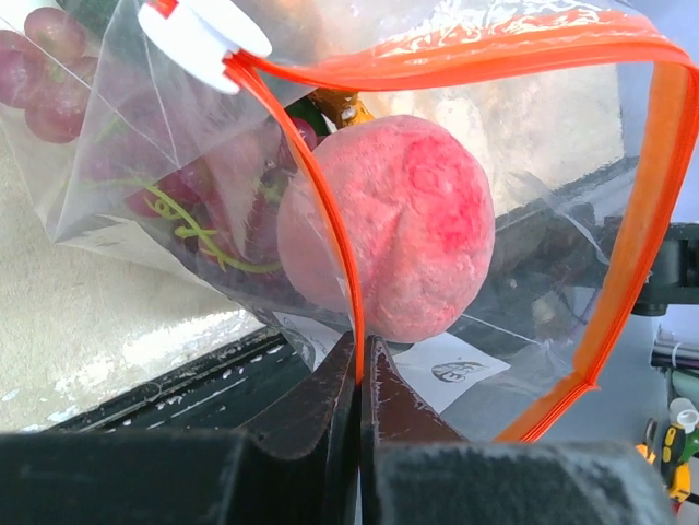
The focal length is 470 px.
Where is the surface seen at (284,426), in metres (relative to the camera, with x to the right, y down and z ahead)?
(-0.011, 0.027, 0.079)

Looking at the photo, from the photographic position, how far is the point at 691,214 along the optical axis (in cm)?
63.0

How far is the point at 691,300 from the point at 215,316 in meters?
0.38

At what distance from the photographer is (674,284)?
370 millimetres

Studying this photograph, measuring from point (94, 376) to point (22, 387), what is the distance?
30 mm

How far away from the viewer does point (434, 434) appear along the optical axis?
0.246 ft

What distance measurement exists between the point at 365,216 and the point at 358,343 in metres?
0.03

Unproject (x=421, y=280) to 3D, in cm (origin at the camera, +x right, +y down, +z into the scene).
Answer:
(2.0, 0.5, 12.9)

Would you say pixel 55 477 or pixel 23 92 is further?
pixel 23 92

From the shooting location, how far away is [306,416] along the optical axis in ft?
0.27

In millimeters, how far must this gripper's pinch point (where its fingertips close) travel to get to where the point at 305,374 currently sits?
190

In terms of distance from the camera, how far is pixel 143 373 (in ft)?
0.89

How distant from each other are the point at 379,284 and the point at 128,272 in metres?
0.18

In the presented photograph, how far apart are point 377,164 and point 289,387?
0.23 meters

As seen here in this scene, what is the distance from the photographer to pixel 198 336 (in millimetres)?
289

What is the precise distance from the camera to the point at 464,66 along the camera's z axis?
0.323 feet

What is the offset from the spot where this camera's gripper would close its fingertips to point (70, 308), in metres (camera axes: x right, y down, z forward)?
(-0.146, -0.002, 0.101)

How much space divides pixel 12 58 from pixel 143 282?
0.12 meters

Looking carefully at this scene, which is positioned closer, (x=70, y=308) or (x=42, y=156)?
(x=42, y=156)

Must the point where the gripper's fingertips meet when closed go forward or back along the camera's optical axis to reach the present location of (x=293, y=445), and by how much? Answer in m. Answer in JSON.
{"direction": "back", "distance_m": 0.080}

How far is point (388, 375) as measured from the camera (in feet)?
0.34

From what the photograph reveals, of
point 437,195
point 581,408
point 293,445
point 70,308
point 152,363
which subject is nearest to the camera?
point 293,445

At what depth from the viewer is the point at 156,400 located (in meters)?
0.27

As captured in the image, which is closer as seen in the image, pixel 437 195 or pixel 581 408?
pixel 437 195

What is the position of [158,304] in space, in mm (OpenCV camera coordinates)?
(-107, 24, 274)

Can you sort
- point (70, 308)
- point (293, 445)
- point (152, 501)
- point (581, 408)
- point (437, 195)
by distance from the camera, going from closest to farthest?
point (152, 501)
point (293, 445)
point (437, 195)
point (70, 308)
point (581, 408)

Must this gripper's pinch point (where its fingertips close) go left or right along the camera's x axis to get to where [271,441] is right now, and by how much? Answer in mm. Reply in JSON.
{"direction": "left", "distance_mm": 17}
